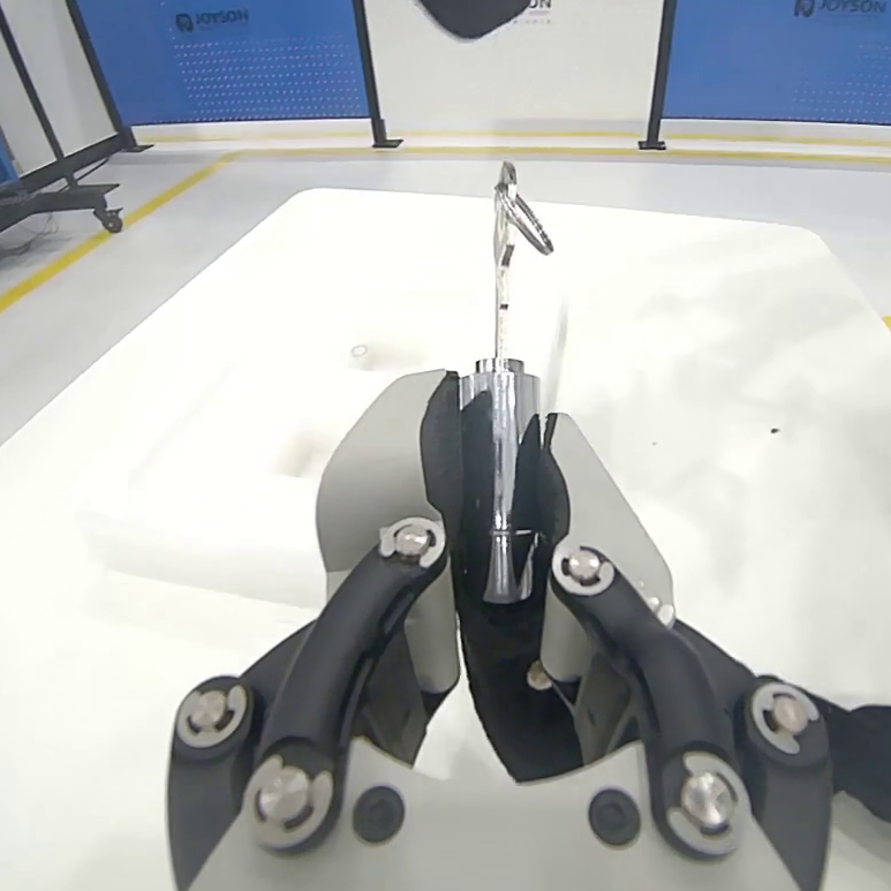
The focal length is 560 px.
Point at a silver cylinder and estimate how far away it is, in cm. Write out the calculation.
Pixel: (511, 390)
Edge pixels: (499, 359), (499, 603)
Apparent size = 603 - 359 = 244 px
Actual size ~ 5.3 cm
Distance from the camera = focal length * actual size / apparent size = 560 * 5.3 / 244 = 12.2 cm
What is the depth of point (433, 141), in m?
2.950
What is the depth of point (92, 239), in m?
2.121
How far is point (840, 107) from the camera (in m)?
2.519
